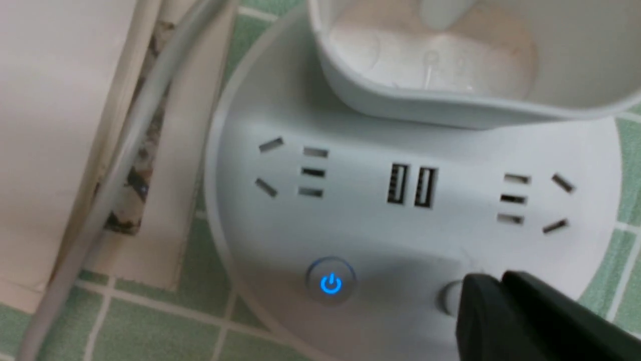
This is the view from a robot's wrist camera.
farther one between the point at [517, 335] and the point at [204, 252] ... the point at [204, 252]
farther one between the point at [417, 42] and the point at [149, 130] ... the point at [149, 130]
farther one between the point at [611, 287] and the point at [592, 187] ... the point at [611, 287]
